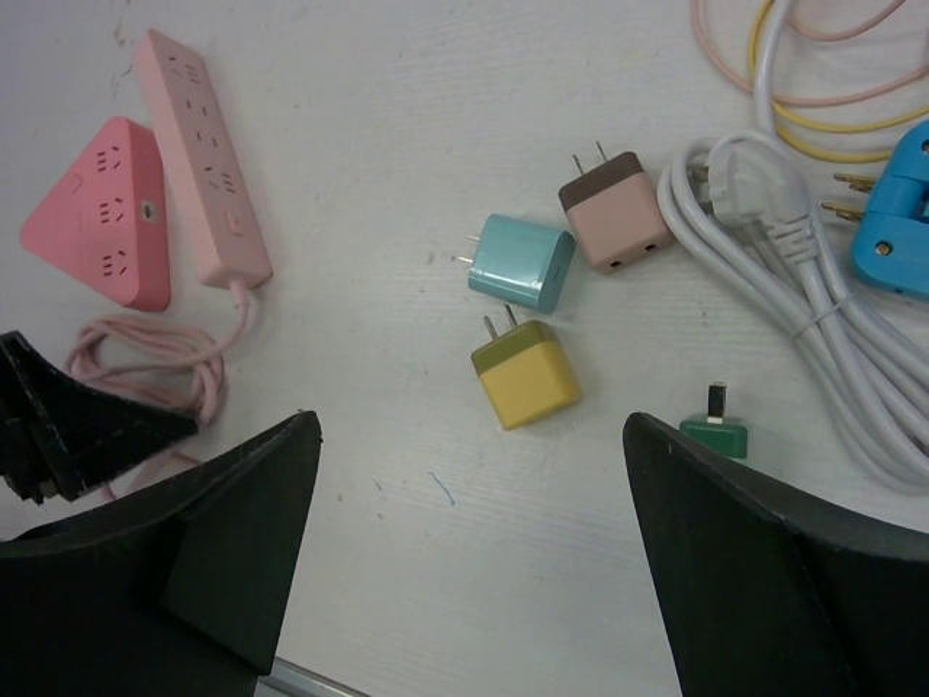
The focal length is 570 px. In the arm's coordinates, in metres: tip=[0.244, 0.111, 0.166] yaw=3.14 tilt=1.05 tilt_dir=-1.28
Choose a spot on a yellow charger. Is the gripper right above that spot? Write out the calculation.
Yellow charger: pixel (527, 378)
Spot straight below the gripper: (615, 421)
Gap right in the image ≈ -0.035 m
Gap up in the image ≈ 0.022 m
Image right, in the arm's axes = (cos(yaw), sin(yaw)) = (cos(3.14), sin(3.14)) = (-1.000, 0.002)
Image up, in the arm's axes = (-sin(yaw), cos(yaw)) = (-0.002, -1.000)
Move = gap right × image right + gap up × image up = -0.035 × (-1.000, 0.002) + 0.022 × (-0.002, -1.000) = (0.035, -0.022) m
Target = tip + move = (0.244, 0.111) + (0.035, -0.022) = (0.279, 0.089) m
Distance to move = √(0.035² + (-0.022)²) = 0.041 m
Lined up (within 0.02 m)? 0.041 ≥ 0.02, so no
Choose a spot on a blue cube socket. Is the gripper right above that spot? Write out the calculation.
Blue cube socket: pixel (520, 265)
Spot straight below the gripper: (615, 421)
Gap right in the image ≈ -0.036 m
Gap up in the image ≈ 0.077 m
Image right, in the arm's axes = (cos(yaw), sin(yaw)) = (cos(3.14), sin(3.14)) = (-1.000, 0.002)
Image up, in the arm's axes = (-sin(yaw), cos(yaw)) = (-0.002, -1.000)
Move = gap right × image right + gap up × image up = -0.036 × (-1.000, 0.002) + 0.077 × (-0.002, -1.000) = (0.036, -0.077) m
Target = tip + move = (0.244, 0.111) + (0.036, -0.077) = (0.280, 0.034) m
Distance to move = √(0.036² + (-0.077)²) = 0.085 m
Lined up (within 0.02 m)? 0.085 ≥ 0.02, so no
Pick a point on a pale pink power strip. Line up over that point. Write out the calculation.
Pale pink power strip: pixel (218, 221)
Spot straight below the gripper: (615, 421)
Gap right in the image ≈ -0.246 m
Gap up in the image ≈ 0.132 m
Image right, in the arm's axes = (cos(yaw), sin(yaw)) = (cos(3.14), sin(3.14)) = (-1.000, 0.002)
Image up, in the arm's axes = (-sin(yaw), cos(yaw)) = (-0.002, -1.000)
Move = gap right × image right + gap up × image up = -0.246 × (-1.000, 0.002) + 0.132 × (-0.002, -1.000) = (0.246, -0.132) m
Target = tip + move = (0.244, 0.111) + (0.246, -0.132) = (0.490, -0.021) m
Distance to move = √(0.246² + (-0.132)²) = 0.279 m
Already lined up (within 0.02 m)? 0.279 ≥ 0.02, so no
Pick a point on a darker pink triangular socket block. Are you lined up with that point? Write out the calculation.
Darker pink triangular socket block: pixel (97, 228)
Spot straight below the gripper: (615, 421)
Gap right in the image ≈ -0.375 m
Gap up in the image ≈ 0.145 m
Image right, in the arm's axes = (cos(yaw), sin(yaw)) = (cos(3.14), sin(3.14)) = (-1.000, 0.002)
Image up, in the arm's axes = (-sin(yaw), cos(yaw)) = (-0.002, -1.000)
Move = gap right × image right + gap up × image up = -0.375 × (-1.000, 0.002) + 0.145 × (-0.002, -1.000) = (0.375, -0.146) m
Target = tip + move = (0.244, 0.111) + (0.375, -0.146) = (0.619, -0.035) m
Distance to move = √(0.375² + (-0.146)²) = 0.402 m
Lined up (within 0.02 m)? 0.402 ≥ 0.02, so no
